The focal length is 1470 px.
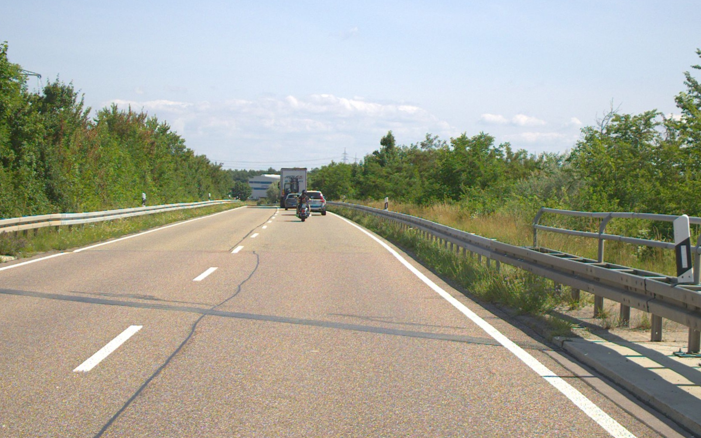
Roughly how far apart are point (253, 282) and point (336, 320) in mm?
7119

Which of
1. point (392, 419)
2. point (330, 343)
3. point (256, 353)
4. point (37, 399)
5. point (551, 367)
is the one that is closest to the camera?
point (392, 419)

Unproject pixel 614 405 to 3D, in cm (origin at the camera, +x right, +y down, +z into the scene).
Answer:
(190, 133, 1057)

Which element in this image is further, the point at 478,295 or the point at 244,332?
the point at 478,295

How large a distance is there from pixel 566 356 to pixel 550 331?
1992 millimetres

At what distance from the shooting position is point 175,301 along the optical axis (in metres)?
20.0

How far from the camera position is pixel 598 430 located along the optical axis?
9.52 m

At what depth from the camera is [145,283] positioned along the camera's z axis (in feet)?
77.8

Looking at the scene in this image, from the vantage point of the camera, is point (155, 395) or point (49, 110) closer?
point (155, 395)

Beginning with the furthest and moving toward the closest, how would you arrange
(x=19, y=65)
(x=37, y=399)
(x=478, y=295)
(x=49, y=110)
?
(x=49, y=110) → (x=19, y=65) → (x=478, y=295) → (x=37, y=399)

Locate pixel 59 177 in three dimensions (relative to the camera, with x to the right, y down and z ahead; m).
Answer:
(-11.06, -1.58, 55.64)

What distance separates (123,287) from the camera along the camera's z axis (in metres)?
22.6

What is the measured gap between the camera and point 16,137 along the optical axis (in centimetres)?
4881

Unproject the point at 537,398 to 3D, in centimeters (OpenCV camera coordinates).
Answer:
(139, 133, 1093)

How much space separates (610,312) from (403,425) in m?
7.55

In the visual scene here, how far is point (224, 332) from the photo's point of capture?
15859 mm

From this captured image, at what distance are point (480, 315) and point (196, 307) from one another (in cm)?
370

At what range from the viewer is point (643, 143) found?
180ft

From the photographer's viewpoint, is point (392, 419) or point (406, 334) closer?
point (392, 419)

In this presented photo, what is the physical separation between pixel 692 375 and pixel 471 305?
8.37m

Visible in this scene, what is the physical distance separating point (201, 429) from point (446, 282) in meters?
16.0

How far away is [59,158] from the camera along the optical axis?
5567 centimetres

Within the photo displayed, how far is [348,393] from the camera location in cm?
1108
